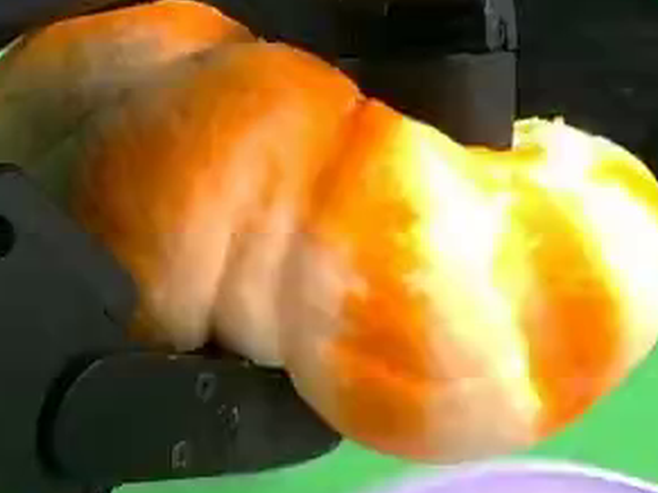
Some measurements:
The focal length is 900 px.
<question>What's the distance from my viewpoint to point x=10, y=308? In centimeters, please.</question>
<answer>8.5 centimeters</answer>
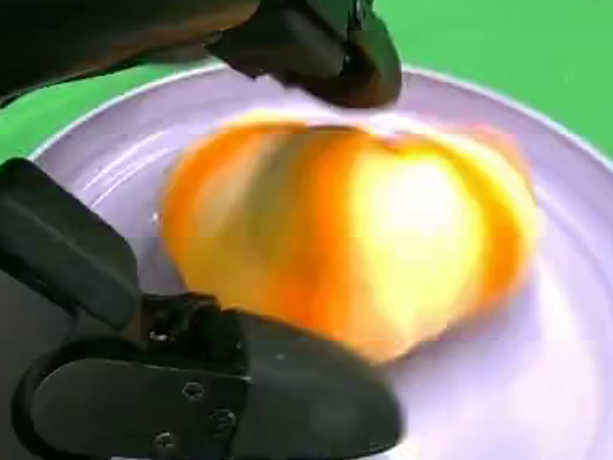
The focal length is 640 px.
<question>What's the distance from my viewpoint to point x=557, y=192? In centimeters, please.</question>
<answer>21.3 centimeters</answer>
